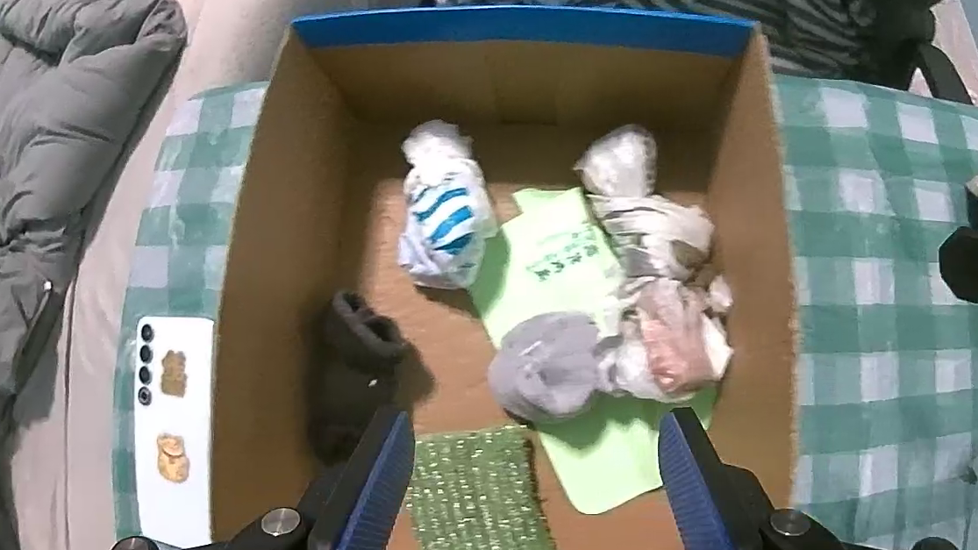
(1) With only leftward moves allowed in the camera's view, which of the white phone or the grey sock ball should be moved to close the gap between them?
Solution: the grey sock ball
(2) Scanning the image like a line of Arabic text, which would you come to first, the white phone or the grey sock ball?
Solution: the grey sock ball
